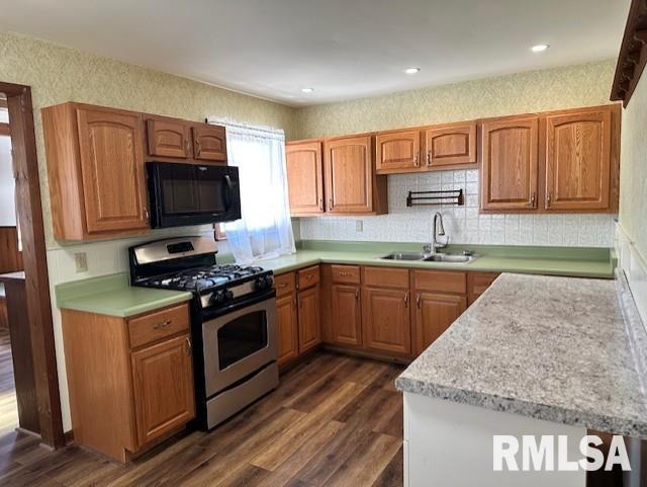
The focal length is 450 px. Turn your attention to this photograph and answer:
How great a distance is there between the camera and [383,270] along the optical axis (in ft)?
12.2

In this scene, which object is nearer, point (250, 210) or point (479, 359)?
point (479, 359)

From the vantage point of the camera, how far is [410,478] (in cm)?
125

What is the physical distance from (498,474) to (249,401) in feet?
7.25

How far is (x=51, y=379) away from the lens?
262 cm

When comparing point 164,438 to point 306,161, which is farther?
point 306,161

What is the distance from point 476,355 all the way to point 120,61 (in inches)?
112

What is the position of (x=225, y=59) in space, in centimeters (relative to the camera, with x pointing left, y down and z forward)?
(65, -122, 297)

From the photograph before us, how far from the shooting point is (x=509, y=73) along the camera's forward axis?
3.57 meters

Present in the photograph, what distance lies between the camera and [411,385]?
46.6 inches

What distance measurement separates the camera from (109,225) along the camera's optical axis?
256 centimetres

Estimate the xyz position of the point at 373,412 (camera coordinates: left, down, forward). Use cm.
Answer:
(-33, 112, 297)

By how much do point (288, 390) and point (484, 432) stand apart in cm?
240

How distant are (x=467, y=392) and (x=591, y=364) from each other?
422 mm

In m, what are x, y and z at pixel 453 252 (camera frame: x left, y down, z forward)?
(-1.15, 0.08, 3.97)

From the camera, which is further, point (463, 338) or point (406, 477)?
point (463, 338)

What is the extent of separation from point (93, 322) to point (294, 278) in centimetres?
160

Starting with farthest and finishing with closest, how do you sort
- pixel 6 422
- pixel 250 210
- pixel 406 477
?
pixel 250 210, pixel 6 422, pixel 406 477

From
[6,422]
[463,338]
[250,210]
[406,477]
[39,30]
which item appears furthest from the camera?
[250,210]

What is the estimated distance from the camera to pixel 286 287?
11.8ft

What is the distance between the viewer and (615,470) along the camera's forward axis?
212cm

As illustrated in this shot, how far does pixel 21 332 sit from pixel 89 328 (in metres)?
0.64

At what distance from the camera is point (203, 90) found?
3.58m
